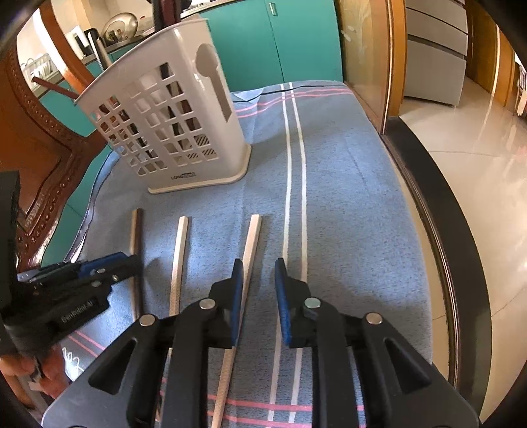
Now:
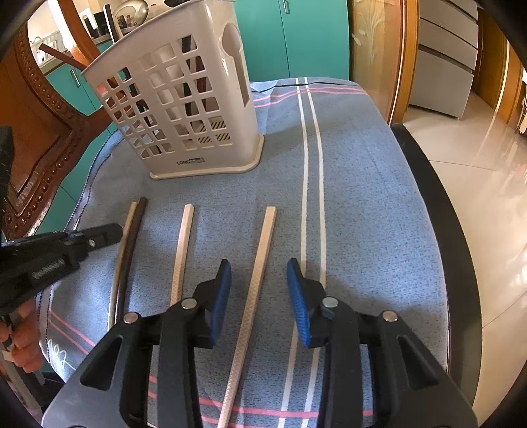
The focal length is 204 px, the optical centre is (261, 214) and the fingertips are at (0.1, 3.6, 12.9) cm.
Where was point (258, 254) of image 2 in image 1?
[244, 259]
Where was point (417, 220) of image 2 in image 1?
[397, 218]
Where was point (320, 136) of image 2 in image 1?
[303, 141]
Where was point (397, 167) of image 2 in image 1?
[379, 166]
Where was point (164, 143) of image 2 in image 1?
[157, 161]
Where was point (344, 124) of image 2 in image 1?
[326, 127]
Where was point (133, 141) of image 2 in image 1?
[129, 160]
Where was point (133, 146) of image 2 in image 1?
[130, 165]
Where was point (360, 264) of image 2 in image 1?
[340, 264]
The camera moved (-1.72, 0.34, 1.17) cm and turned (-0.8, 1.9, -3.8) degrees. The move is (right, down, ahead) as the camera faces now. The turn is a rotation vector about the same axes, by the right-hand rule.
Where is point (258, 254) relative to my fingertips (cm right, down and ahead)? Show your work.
In image 1: (244, 259)
Lens distortion: small
Without the rotation = (244, 259) rotated by (0.8, -1.9, 3.8) degrees = (234, 255)
Parallax in x = 234 - 258 = -24 px
Pixels from centre = 234 - 261 = -27 px
Depth = (focal length * move right - pixels from centre * move ahead) / parallax = (204 * (-1.72) - (-27) * 1.17) / (-24) = (-350.88 - (-31.59)) / (-24) = -319.29 / (-24) = 13.3 cm
Right of the camera = (x - centre x) * depth / focal length = (258 - 261) * 13.3 / 204 = -0.2 cm
Down from the camera = (y - centre y) * depth / focal length = (254 - 214) * 13.3 / 204 = 2.6 cm
From the fingertips = (right, down, depth) - fingertips = (-0.2, 2.6, 13.3) - (0.1, 3.6, 12.9) = (-0.3, -1.0, 0.4) cm
Between the fingers? maybe
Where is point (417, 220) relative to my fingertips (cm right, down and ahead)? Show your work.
In image 1: (397, 218)
Lens distortion: too large to triangulate
Estimated depth: about 11.3 cm
Right of the camera: about 11.1 cm
Down from the camera: about 0.5 cm
From the fingertips = (right, down, depth) - fingertips = (11.1, 0.5, 11.3) - (0.1, 3.6, 12.9) = (11.0, -3.1, -1.6) cm
Between the fingers? no
